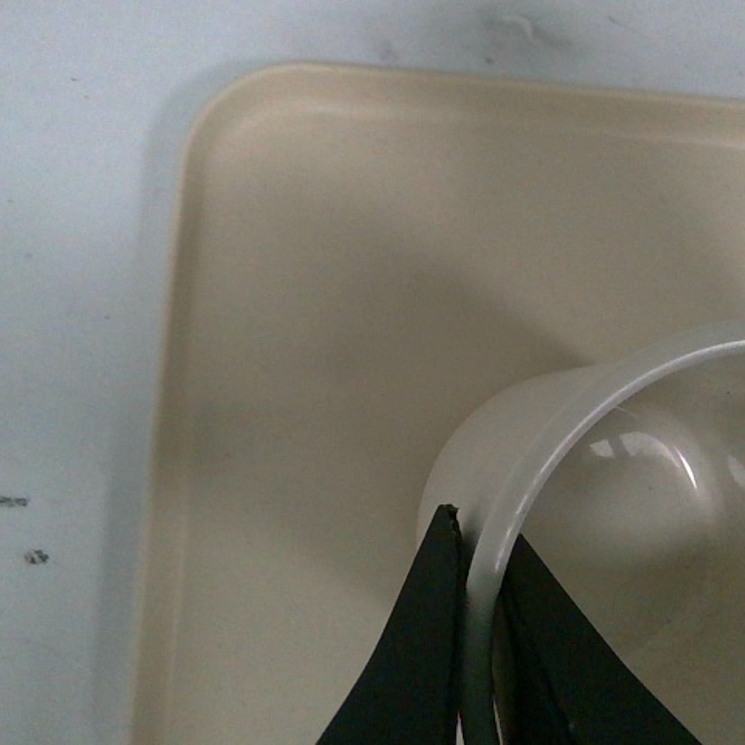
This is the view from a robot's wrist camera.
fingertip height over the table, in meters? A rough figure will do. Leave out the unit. 0.07
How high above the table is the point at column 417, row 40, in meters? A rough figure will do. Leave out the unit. 0.00
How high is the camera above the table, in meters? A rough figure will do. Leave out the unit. 0.17
